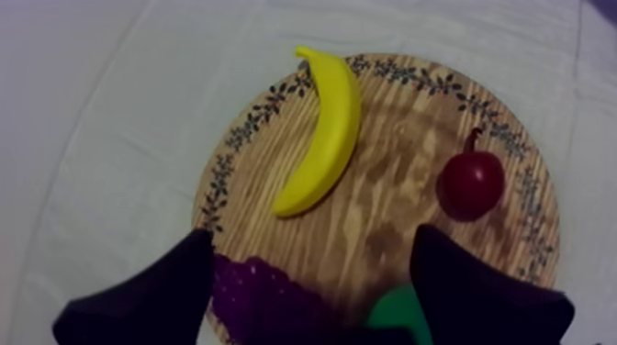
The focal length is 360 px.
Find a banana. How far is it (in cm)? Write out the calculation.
Location: (318, 172)
Edge pixels: (310, 206), (332, 55)
Span in the image = √((332 - 310)² + (206 - 55)²) = 153 px
True span ≈ 13.4 cm
Distance from the camera = focal length · true span / span in the image = 360 · 13.4 / 153 = 31.5 cm
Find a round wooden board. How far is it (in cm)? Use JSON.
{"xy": [339, 247], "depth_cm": 29.7}
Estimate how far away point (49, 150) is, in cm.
43.8
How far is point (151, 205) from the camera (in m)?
0.379
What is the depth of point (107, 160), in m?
0.421
